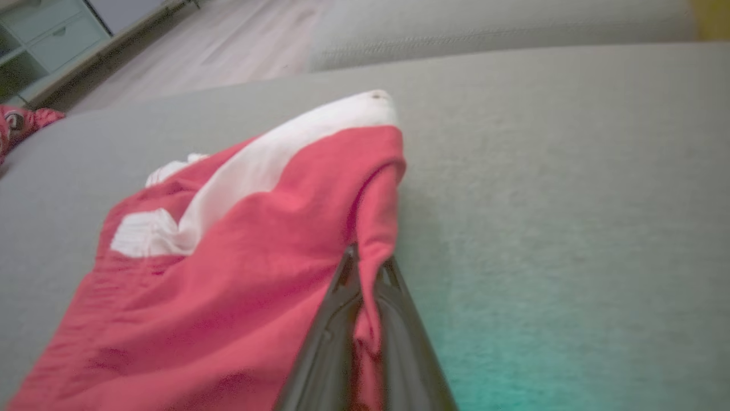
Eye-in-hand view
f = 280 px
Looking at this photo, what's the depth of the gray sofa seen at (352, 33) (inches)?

Close to 16 inches.

